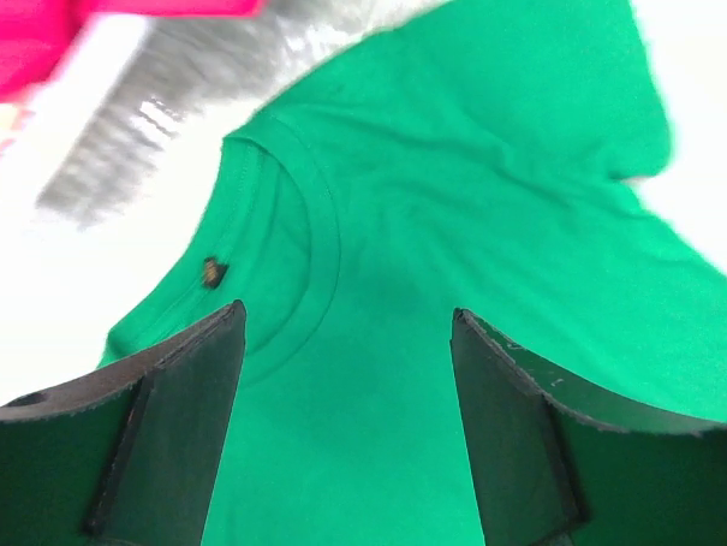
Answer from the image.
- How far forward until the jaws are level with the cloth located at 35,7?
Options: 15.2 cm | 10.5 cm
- 10.5 cm
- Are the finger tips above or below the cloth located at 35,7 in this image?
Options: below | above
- below
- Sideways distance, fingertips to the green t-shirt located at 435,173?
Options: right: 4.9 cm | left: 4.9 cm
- right: 4.9 cm
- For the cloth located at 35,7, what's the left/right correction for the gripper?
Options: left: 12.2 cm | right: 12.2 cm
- left: 12.2 cm
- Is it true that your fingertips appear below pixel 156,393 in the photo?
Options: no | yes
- no
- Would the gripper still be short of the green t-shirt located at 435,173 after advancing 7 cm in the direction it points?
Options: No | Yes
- Yes
